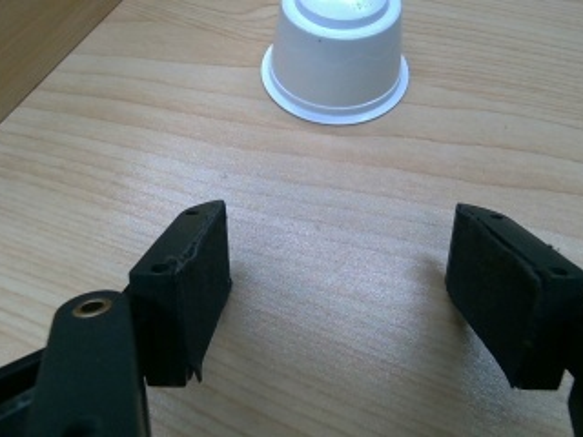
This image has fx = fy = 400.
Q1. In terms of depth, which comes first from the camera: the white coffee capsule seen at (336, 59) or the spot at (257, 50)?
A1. The white coffee capsule seen at (336, 59)

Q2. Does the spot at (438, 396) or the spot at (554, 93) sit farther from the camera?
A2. The spot at (554, 93)

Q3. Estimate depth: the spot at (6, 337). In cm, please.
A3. Approx. 10.2 cm

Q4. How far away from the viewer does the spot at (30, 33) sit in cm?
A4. Approx. 13.6 cm

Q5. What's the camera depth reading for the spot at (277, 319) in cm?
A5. Approx. 10.2 cm

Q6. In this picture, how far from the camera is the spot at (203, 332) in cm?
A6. Approx. 7.5 cm

